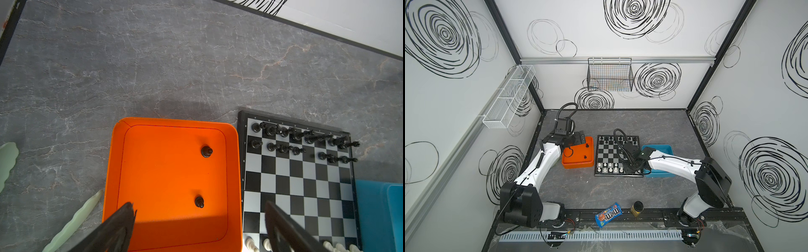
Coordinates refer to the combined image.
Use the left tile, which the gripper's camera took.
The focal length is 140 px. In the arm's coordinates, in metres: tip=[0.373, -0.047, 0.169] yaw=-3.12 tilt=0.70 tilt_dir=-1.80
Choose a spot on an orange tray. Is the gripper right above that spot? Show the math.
Orange tray: at (174, 217)
Going straight down, the gripper lands at: (180, 179)
Error right in the picture ≈ -0.009 m
Error up in the picture ≈ -0.056 m
Picture right, in the arm's axes = (cos(yaw), sin(yaw)) = (cos(-3.12), sin(-3.12)) = (-1.000, -0.022)
Picture up, in the arm's axes = (-sin(yaw), cos(yaw)) = (0.022, -1.000)
Move = error right × picture right + error up × picture up = -0.009 × (-1.000, -0.022) + (-0.056) × (0.022, -1.000) = (0.008, 0.056) m
New position = tip + move = (0.373, -0.047) + (0.008, 0.056) = (0.381, 0.009) m
Distance to move = √(0.008² + 0.056²) = 0.057 m
Lined up (within 0.02 m)? 0.057 ≥ 0.02, so no
